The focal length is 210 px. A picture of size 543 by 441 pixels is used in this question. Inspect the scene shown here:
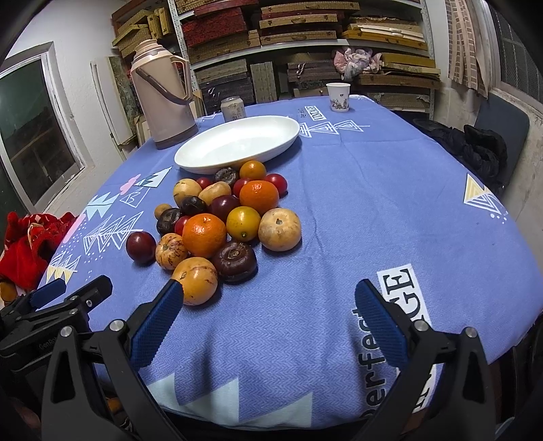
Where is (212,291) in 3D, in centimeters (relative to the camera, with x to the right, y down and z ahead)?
(-4.7, 5.8, 16.6)

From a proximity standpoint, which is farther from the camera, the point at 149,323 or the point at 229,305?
the point at 229,305

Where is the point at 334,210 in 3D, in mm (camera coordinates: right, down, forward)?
(77, -15, 234)

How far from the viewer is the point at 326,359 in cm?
11.9

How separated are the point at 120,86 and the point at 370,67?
195.4 centimetres

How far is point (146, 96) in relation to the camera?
0.463 metres

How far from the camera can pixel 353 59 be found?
1005 millimetres

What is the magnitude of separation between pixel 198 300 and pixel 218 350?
45 millimetres

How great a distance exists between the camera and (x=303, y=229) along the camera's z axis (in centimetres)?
22.2

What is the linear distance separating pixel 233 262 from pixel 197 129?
23.77 inches

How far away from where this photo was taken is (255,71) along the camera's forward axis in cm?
121.1

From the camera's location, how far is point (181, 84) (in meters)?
0.511

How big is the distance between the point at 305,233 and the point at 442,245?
0.155 m

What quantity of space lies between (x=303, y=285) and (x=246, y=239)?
0.073m

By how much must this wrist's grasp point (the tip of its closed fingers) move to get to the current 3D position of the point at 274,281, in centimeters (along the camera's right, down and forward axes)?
(0.5, 1.6, 5.2)

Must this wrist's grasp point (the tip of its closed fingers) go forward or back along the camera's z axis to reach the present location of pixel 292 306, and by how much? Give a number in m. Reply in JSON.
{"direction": "forward", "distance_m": 0.030}

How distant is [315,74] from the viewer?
1.175m

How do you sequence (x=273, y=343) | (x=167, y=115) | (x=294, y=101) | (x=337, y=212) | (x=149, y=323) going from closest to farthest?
(x=149, y=323) < (x=273, y=343) < (x=337, y=212) < (x=167, y=115) < (x=294, y=101)

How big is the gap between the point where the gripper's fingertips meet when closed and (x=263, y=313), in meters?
0.047

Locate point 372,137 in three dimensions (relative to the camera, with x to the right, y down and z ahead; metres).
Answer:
(0.212, -0.175, 0.363)

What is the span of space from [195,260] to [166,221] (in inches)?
4.25

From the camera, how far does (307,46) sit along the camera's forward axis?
1.077 m

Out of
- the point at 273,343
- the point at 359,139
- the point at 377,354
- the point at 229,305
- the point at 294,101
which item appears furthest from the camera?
the point at 294,101

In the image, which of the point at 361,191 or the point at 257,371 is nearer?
the point at 257,371

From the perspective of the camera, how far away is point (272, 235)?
0.628ft

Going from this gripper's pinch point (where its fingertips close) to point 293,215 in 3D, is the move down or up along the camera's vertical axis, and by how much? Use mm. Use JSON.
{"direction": "up", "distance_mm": 44}

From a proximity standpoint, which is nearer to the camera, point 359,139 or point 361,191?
point 361,191
